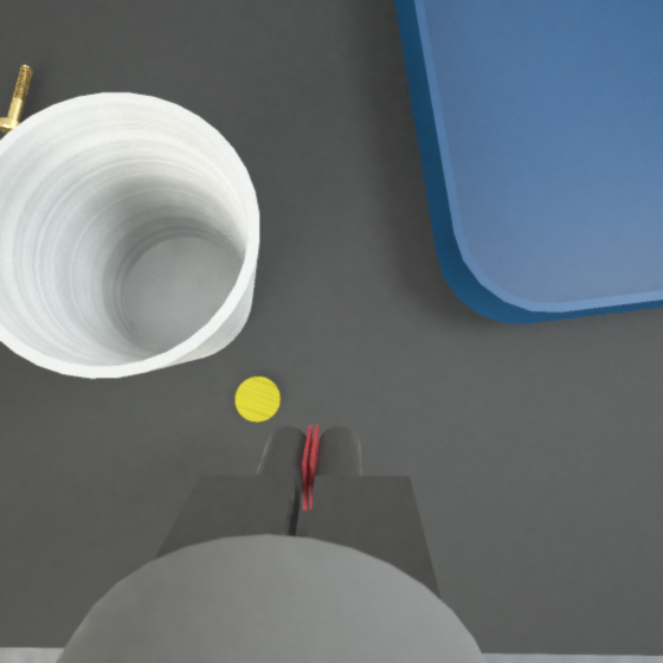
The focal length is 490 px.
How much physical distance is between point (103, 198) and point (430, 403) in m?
0.151

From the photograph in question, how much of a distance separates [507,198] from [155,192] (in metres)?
0.152

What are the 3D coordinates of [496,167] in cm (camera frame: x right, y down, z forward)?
(7.6, -7.6, 22.7)

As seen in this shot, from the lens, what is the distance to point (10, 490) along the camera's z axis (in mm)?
201

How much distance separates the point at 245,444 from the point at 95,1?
0.221 meters

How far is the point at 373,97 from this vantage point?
233 mm

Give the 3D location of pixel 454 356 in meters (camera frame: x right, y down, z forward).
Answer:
(0.054, 0.011, 0.216)

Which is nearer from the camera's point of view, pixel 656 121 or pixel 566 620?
pixel 566 620

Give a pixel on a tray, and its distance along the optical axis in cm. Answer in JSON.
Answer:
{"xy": [541, 150], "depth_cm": 22.9}

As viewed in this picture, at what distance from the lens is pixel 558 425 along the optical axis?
21.4cm

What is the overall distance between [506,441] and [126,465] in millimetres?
161

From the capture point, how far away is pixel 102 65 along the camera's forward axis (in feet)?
0.755

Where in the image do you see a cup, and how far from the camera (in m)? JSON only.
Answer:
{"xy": [122, 237], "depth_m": 0.196}

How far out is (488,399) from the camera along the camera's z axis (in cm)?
21.4

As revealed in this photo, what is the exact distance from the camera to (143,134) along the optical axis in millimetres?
152

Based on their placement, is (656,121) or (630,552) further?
(656,121)

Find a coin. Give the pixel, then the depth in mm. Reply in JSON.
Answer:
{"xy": [257, 399], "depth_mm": 208}

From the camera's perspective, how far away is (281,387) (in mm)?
212

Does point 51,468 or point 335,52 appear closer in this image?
point 51,468

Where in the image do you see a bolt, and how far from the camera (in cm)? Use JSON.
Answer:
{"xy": [18, 101], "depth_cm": 21.9}

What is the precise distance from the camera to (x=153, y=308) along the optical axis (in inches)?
8.28
